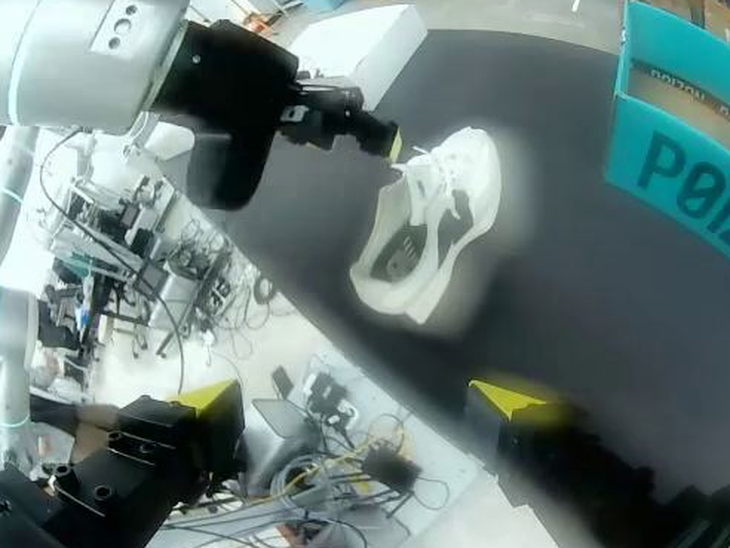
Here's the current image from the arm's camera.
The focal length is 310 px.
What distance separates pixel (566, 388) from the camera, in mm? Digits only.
287
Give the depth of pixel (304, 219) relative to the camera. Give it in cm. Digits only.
57.1
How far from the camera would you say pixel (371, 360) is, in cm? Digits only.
42.1
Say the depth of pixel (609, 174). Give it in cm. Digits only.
31.7
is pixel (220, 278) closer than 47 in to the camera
no
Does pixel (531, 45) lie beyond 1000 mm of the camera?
no
